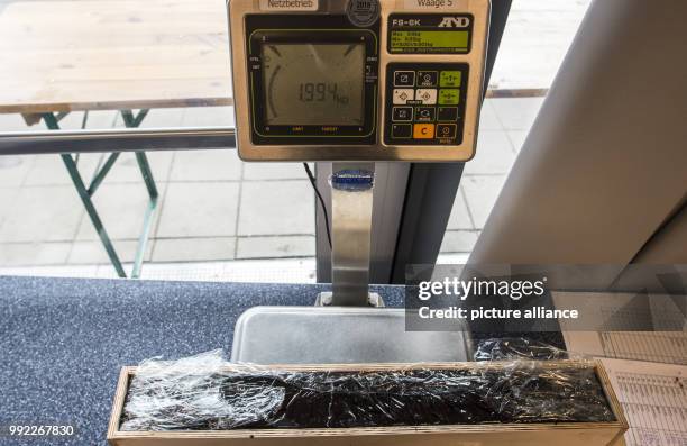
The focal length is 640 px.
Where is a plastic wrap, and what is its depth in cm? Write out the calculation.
Position in the image: (360, 397)
Edge pixels: (128, 397), (603, 393)
Size in the image = √((603 - 128)² + (397 - 393)²) = 475 px
Physical size ≈ 40.4 cm
Distance = focal length · physical size / size in the image = 640 · 40.4 / 475 = 54.4 cm
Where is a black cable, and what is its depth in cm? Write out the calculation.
Position in the image: (321, 200)
Edge pixels: (307, 163), (330, 248)
Size in the image = √((330 - 307)² + (248 - 163)²) = 88 px
Physical size ≈ 9.6 cm
Distance = focal length · physical size / size in the image = 640 · 9.6 / 88 = 69.8 cm
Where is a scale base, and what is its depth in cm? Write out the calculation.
Position in the image: (339, 338)
Edge pixels: (234, 331), (469, 343)
Size in the image = √((469 - 234)² + (343 - 331)²) = 235 px
Physical size ≈ 27.3 cm
Distance = focal length · physical size / size in the image = 640 · 27.3 / 235 = 74.3 cm
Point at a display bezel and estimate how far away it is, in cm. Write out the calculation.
Position in the image: (312, 129)
Edge pixels: (248, 82), (376, 92)
Size in the image = √((376 - 248)² + (92 - 82)²) = 128 px
Physical size ≈ 10.4 cm
Distance = focal length · physical size / size in the image = 640 · 10.4 / 128 = 52.0 cm
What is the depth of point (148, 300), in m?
0.86
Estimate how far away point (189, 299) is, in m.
0.86
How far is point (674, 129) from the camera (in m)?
0.62
